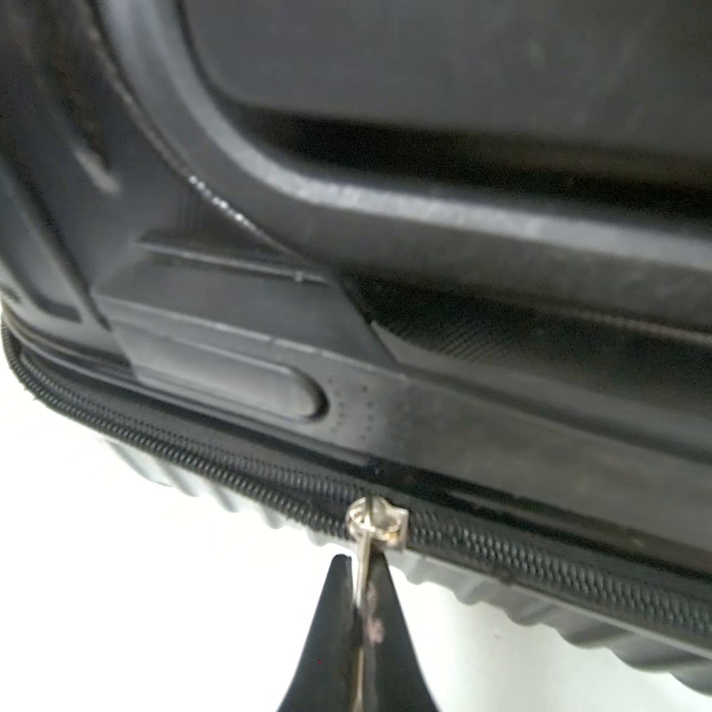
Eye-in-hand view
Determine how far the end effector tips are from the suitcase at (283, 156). The fingertips are 8.6 centimetres from the suitcase at (283, 156).
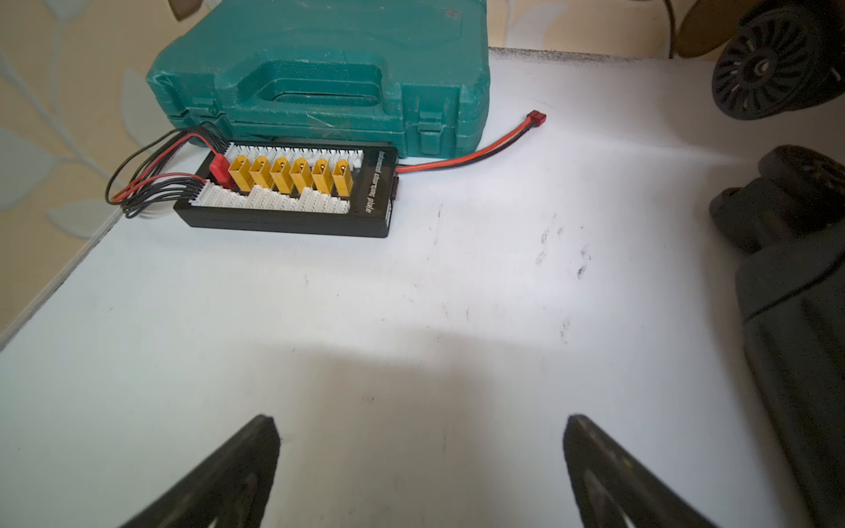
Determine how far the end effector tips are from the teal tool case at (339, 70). The fingertips are 23.4 centimetres from the teal tool case at (339, 70).
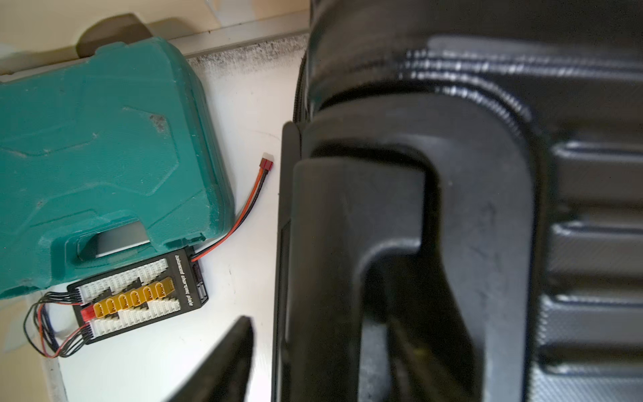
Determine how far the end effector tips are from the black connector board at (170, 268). The fingertips are 24.1 centimetres from the black connector board at (170, 268).
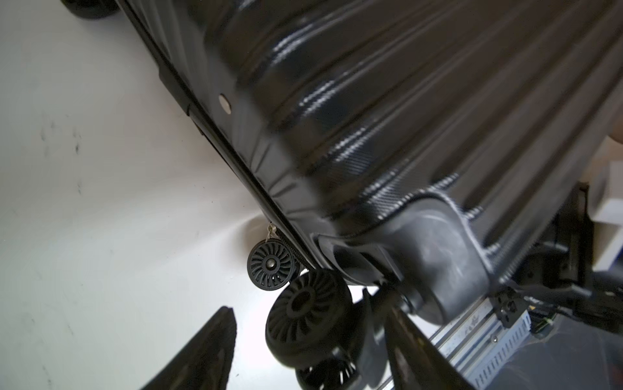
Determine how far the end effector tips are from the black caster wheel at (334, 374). The fingertips are 4.2 centimetres from the black caster wheel at (334, 374).
